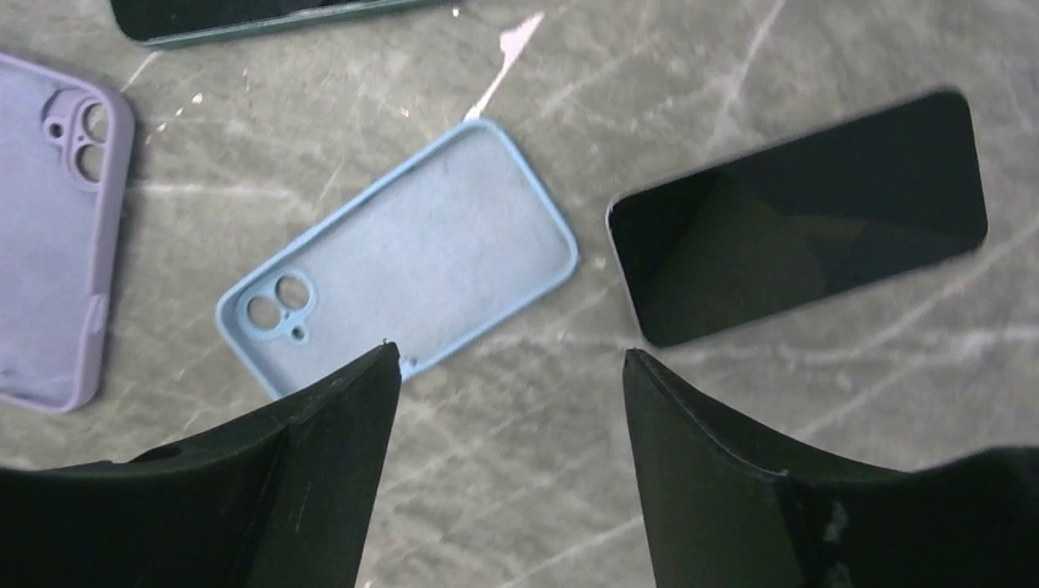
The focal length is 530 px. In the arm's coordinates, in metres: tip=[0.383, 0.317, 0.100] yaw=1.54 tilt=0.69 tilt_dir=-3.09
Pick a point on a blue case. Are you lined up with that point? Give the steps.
Blue case: at (449, 245)
Going straight down, the gripper lands at: (530, 300)
Gap right in the picture ~ -0.035 m
Gap up in the picture ~ 0.023 m
Picture right, in the arm's axes = (cos(yaw), sin(yaw)) = (cos(1.54), sin(1.54)) = (0.031, 1.000)
Picture up, in the arm's axes = (-sin(yaw), cos(yaw)) = (-1.000, 0.031)
Move = gap right * picture right + gap up * picture up = -0.035 * (0.031, 1.000) + 0.023 * (-1.000, 0.031) = (-0.024, -0.034) m
Target = tip + move = (0.383, 0.317) + (-0.024, -0.034) = (0.359, 0.283) m
Length of the move = sqrt((-0.024)**2 + (-0.034)**2) = 0.042 m
Lined up (within 0.02 m)? 0.042 >= 0.02, so no
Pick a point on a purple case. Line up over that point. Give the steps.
Purple case: at (63, 178)
Going straight down, the gripper lands at: (530, 300)
Gap right in the picture ~ -0.203 m
Gap up in the picture ~ 0.054 m
Picture right, in the arm's axes = (cos(yaw), sin(yaw)) = (cos(1.54), sin(1.54)) = (0.031, 1.000)
Picture up, in the arm's axes = (-sin(yaw), cos(yaw)) = (-1.000, 0.031)
Move = gap right * picture right + gap up * picture up = -0.203 * (0.031, 1.000) + 0.054 * (-1.000, 0.031) = (-0.060, -0.201) m
Target = tip + move = (0.383, 0.317) + (-0.060, -0.201) = (0.323, 0.116) m
Length of the move = sqrt((-0.060)**2 + (-0.201)**2) = 0.210 m
Lined up before the move (within 0.02 m)? 0.210 >= 0.02, so no
